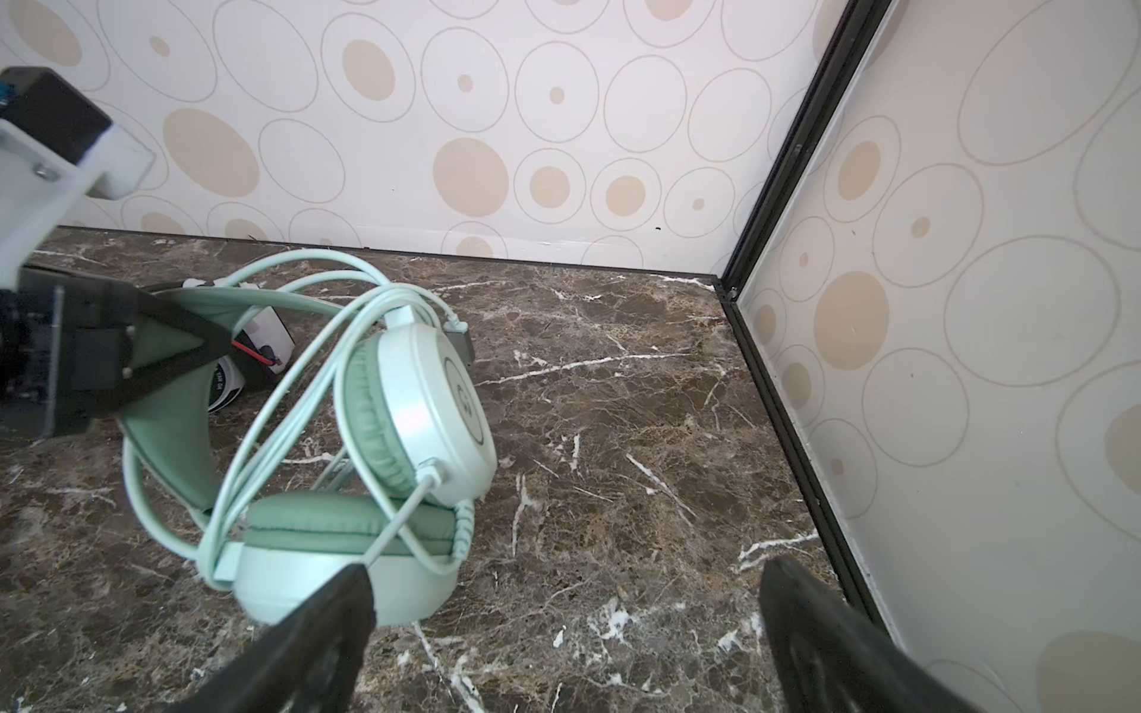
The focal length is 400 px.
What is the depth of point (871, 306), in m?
0.424
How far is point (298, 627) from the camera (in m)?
0.071
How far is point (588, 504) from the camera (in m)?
0.375
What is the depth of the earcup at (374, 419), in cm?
17.4
